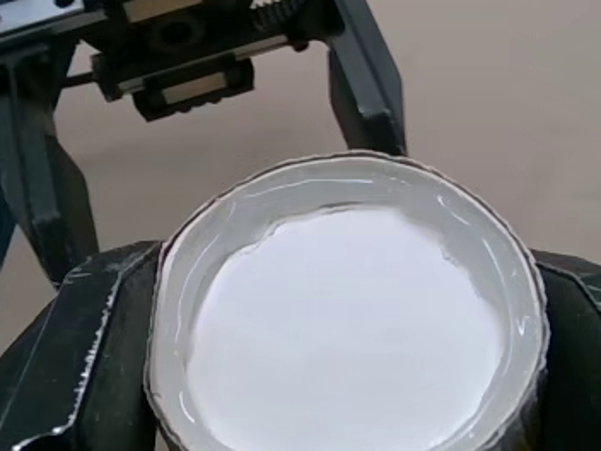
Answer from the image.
Which is the more faraway one, the spot at pixel column 98, row 354 or the spot at pixel column 321, row 24?
The spot at pixel column 321, row 24
Measure the straight-line distance from the spot at pixel column 371, row 397 to the held cup at column 350, row 320. A rough figure will do.
Around 11mm
How far is the spot at pixel column 410, row 204 to the spot at pixel column 328, row 269? A rough figure will do.
Around 15mm
Report the depth value at the held cup at column 350, row 320. A rough figure will do.
Around 89mm
Can you tell how far the spot at pixel column 410, row 204 is from the camera? A rough figure will do.
Around 98mm
